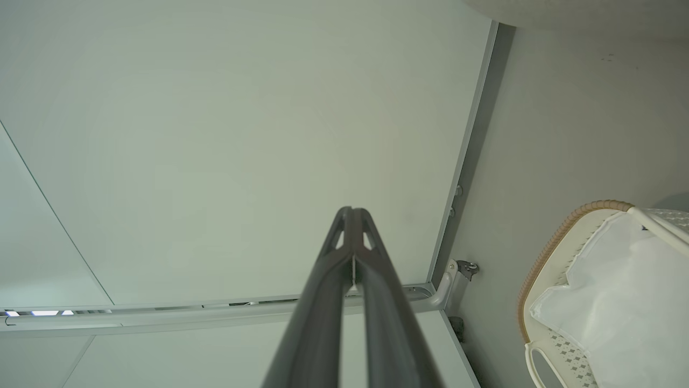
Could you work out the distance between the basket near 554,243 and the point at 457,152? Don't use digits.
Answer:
Forty-two centimetres
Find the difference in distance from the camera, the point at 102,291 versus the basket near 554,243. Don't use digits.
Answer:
Forty-six centimetres
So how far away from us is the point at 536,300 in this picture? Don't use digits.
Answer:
Forty-four centimetres
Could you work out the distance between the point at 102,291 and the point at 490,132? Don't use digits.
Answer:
One hundred thirty-one centimetres
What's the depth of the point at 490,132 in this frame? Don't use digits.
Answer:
Seventy-four centimetres
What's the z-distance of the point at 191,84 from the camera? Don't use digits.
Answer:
Sixty centimetres
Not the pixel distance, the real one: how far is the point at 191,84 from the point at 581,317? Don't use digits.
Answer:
Eighty-eight centimetres
